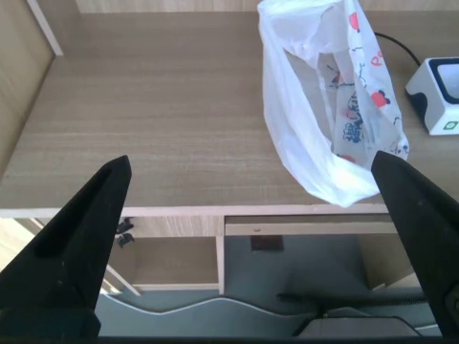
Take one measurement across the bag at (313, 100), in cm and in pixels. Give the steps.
Real size ~ 20.0 cm
Edge pixels: (265, 115), (389, 78)
Apparent size = sqrt((389 - 265)**2 + (115 - 78)**2) = 129 px
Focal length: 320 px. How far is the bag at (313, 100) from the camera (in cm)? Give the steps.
Depth = focal length * real size / apparent size = 320 * 20.0 / 129 = 49.6 cm
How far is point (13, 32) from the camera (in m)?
0.492
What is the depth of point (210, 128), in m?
0.505
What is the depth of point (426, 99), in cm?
49.7
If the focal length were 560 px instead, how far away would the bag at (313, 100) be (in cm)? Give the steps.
Depth = focal length * real size / apparent size = 560 * 20.0 / 129 = 86.8 cm
